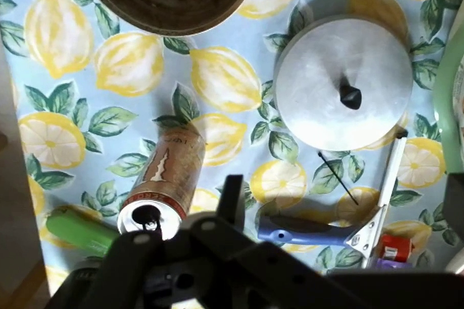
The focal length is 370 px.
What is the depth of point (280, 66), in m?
0.40
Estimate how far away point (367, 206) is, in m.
0.51
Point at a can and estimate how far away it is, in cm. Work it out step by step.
Pixel: (166, 182)
Edge pixels: (141, 171), (191, 198)
Span in the image = √((191 − 141)² + (198 − 171)²) = 57 px
True span ≈ 5.2 cm
Depth = focal length × true span ÷ span in the image = 370 × 5.2 ÷ 57 = 33.8 cm
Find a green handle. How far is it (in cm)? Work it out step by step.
Pixel: (71, 226)
Edge pixels: (74, 245), (87, 217)
Span in the image = √((87 − 74)² + (245 − 217)²) = 31 px
True span ≈ 4.0 cm
Depth = focal length × true span ÷ span in the image = 370 × 4.0 ÷ 31 = 47.7 cm
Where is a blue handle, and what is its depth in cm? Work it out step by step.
Pixel: (284, 229)
Edge pixels: (258, 227), (350, 235)
Span in the image = √((350 − 258)² + (235 − 227)²) = 92 px
True span ≈ 12.1 cm
Depth = focal length × true span ÷ span in the image = 370 × 12.1 ÷ 92 = 48.7 cm
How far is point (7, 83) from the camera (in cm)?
115.5
